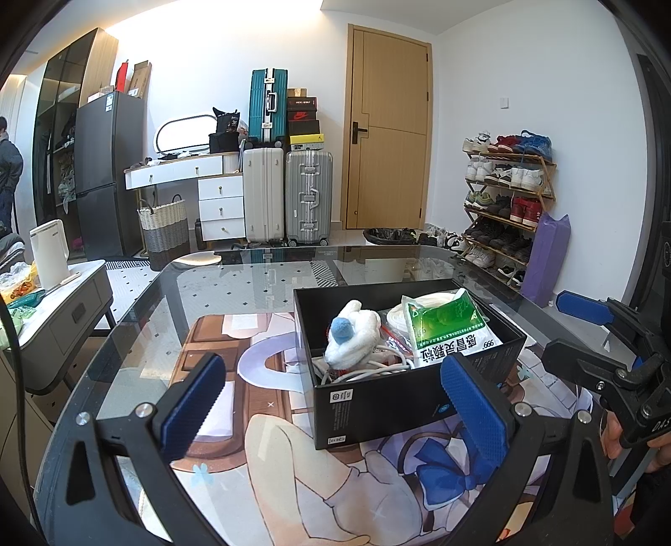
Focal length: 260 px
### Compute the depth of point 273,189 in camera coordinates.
Looks like 171.0 cm.

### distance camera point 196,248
That's 180.9 cm.

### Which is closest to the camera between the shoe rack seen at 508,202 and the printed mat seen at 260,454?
The printed mat.

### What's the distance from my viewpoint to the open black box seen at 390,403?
14.5 cm, roughly.

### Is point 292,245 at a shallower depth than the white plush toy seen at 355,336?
no

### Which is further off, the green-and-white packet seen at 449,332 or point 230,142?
Point 230,142 is the farther one.

